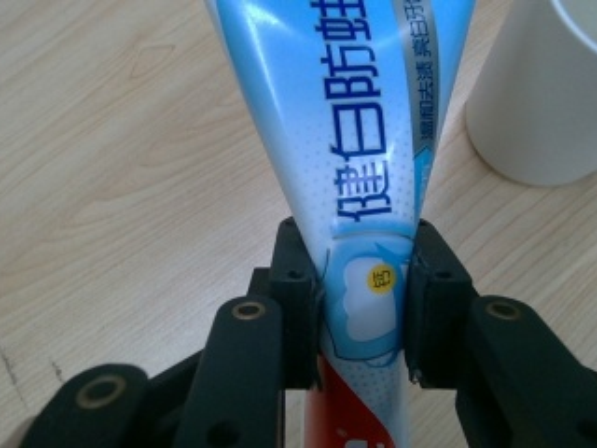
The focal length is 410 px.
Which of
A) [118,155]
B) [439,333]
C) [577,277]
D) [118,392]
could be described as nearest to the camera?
[118,392]

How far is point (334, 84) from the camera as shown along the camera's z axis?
0.242 ft

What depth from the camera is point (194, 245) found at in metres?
0.210

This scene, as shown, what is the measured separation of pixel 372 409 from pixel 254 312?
37mm

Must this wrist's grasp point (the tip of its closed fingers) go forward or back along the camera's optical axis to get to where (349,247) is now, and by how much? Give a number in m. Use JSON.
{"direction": "back", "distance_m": 0.032}

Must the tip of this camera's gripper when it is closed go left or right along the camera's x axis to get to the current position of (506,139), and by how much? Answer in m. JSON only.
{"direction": "right", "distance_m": 0.076}

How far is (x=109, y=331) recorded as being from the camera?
8.09 inches

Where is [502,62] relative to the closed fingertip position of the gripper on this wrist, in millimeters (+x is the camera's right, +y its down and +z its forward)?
(63, -68, 35)

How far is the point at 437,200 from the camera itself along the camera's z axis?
20.0 cm

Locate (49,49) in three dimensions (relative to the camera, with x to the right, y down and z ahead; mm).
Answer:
(-153, -107, 252)

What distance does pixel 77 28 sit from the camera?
0.253 metres

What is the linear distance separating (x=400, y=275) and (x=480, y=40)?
0.190 metres

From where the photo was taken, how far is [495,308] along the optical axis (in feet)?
0.237

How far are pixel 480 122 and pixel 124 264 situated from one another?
18.9cm

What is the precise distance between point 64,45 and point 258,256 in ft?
0.598

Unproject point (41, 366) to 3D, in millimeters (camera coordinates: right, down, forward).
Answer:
(-128, 72, 206)

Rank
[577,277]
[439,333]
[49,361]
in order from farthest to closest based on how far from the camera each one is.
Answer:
[49,361]
[577,277]
[439,333]

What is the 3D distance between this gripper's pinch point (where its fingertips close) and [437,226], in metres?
0.100

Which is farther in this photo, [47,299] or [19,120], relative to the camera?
[19,120]

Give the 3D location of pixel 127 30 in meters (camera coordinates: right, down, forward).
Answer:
(-0.104, -0.117, 0.248)

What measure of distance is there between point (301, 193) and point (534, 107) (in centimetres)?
11.1

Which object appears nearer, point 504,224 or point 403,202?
point 403,202

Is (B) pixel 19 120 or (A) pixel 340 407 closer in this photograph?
(A) pixel 340 407

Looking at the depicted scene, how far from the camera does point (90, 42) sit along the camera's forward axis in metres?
0.250

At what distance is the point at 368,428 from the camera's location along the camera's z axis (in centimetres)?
8.8

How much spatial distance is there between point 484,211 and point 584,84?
86mm

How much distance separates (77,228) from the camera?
0.221m
